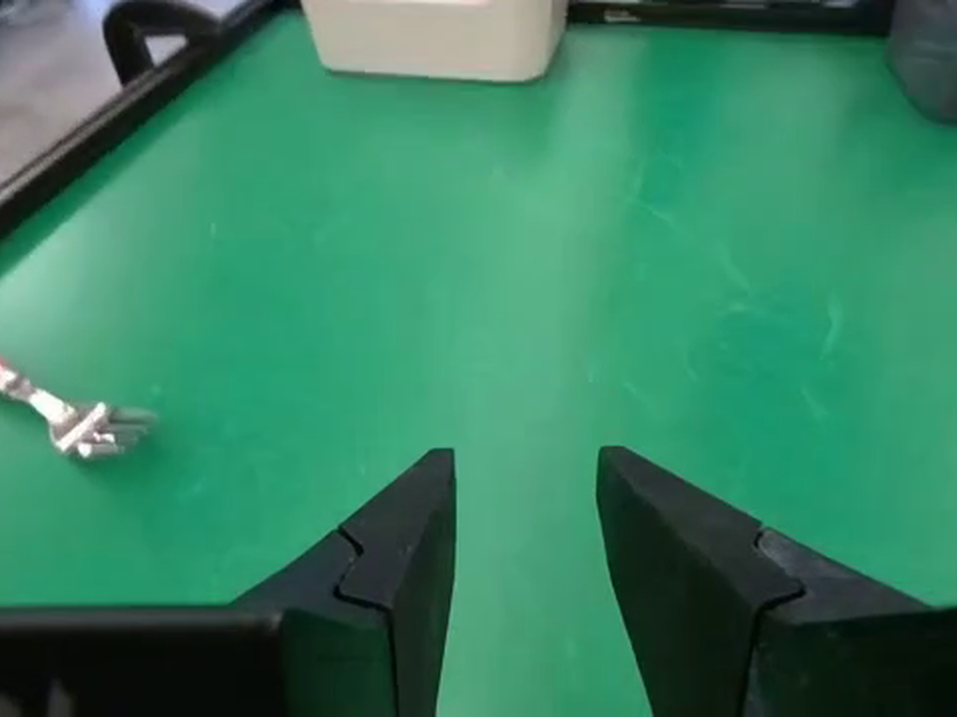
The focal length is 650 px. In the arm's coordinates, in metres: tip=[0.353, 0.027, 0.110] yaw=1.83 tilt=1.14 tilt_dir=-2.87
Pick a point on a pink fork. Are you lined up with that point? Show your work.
Pink fork: at (2, 379)
Where the gripper would land, going straight down: (514, 701)
Error right in the image ≈ -0.215 m
Error up in the image ≈ 0.128 m
Image right, in the arm's axes = (cos(yaw), sin(yaw)) = (cos(1.83), sin(1.83)) = (-0.256, 0.967)
Image up, in the arm's axes = (-sin(yaw), cos(yaw)) = (-0.967, -0.256)
Move = error right * image right + error up * image up = -0.215 * (-0.256, 0.967) + 0.128 * (-0.967, -0.256) = (-0.069, -0.241) m
Target = tip + move = (0.353, 0.027) + (-0.069, -0.241) = (0.284, -0.214) m
Length of the move = sqrt((-0.069)^2 + (-0.241)^2) = 0.251 m
Lined up (within 0.02 m)? 0.251 >= 0.02, so no
